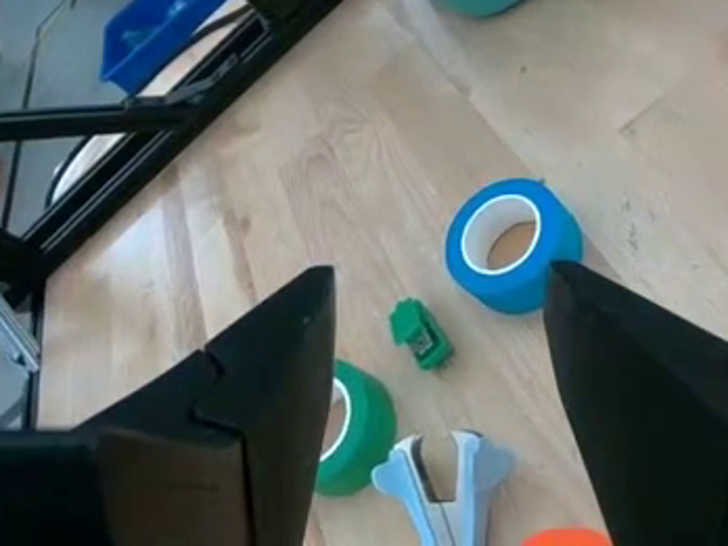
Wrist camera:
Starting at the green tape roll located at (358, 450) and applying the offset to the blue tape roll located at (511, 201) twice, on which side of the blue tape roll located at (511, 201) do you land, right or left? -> Right.
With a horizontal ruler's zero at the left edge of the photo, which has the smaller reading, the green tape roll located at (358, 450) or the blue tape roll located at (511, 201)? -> The green tape roll.
